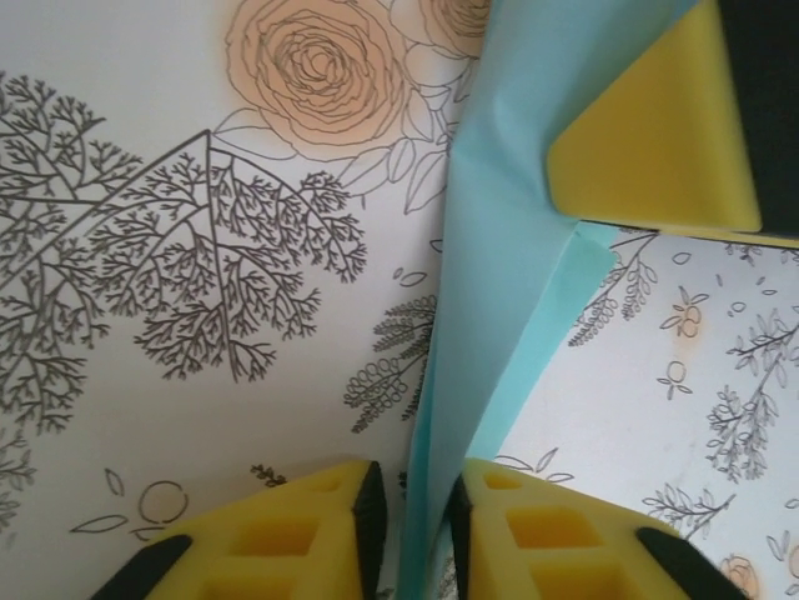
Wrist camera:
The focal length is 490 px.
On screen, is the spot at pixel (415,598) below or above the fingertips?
Below.
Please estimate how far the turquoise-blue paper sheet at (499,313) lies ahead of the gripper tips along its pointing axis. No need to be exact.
Approximately 0.02 meters.
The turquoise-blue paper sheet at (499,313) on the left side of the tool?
No.
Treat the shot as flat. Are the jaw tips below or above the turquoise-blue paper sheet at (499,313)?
Below.
